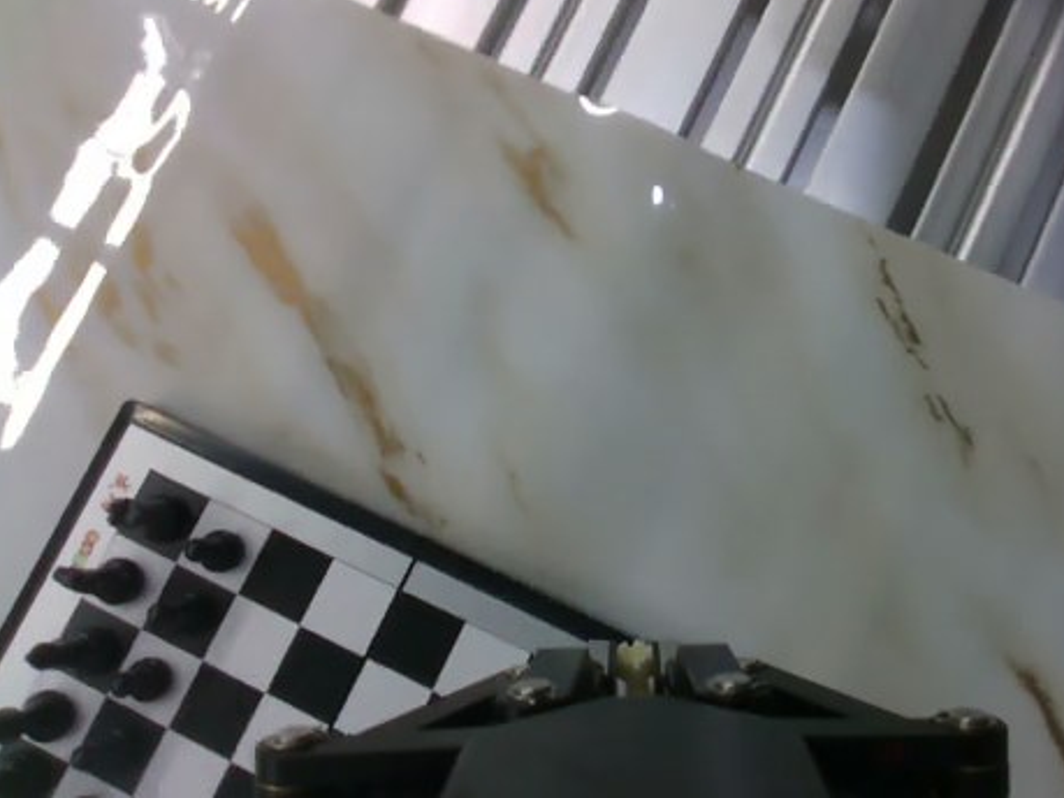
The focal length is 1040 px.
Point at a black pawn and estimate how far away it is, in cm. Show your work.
Location: (112, 581)
Endpoints: (56, 582), (144, 582)
Size in the image = 144 - 56 = 88 px
Physical size: about 2.7 cm
Depth = focal length * physical size / size in the image = 1040 * 2.7 / 88 = 31.9 cm
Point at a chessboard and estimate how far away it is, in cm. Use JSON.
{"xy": [239, 611], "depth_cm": 32.7}
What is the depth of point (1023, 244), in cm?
35.8
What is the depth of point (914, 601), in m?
0.337
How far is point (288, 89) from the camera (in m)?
0.373
